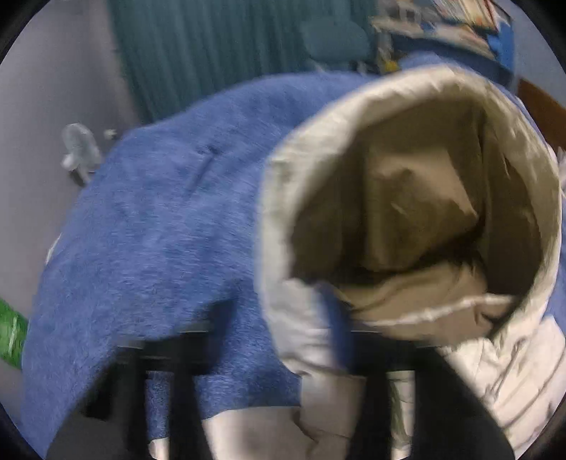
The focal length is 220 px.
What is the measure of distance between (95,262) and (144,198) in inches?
6.01

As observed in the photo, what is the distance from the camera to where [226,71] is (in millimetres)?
1464

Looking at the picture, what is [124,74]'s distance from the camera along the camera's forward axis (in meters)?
1.194

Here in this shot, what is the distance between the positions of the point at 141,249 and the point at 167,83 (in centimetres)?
195.0

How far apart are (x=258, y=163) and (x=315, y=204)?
276 mm

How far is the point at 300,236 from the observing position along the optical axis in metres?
0.096

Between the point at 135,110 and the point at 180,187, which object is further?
the point at 135,110

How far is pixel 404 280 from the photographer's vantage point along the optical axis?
0.170 meters

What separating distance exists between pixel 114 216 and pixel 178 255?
0.226 m

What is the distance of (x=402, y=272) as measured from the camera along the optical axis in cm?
17.2

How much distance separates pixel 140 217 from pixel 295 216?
13.79 inches

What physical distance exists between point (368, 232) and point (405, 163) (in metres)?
0.050

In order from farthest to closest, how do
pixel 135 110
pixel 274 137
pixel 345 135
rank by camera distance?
pixel 135 110 > pixel 274 137 > pixel 345 135

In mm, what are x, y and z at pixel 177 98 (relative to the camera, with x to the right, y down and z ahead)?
(-946, -1186, 1564)

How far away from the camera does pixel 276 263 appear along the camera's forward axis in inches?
3.43

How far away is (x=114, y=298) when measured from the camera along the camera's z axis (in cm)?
20.4

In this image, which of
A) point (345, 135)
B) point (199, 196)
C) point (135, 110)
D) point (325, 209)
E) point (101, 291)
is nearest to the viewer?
point (345, 135)

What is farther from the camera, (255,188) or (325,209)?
(255,188)

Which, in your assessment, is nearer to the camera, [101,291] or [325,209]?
[325,209]

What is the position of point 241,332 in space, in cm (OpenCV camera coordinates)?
(-4.1, 10.3, 20.2)

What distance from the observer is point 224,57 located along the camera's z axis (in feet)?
4.478

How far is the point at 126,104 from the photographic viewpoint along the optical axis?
55.91 inches

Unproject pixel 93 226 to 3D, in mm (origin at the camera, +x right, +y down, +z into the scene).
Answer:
(-384, -8, 325)
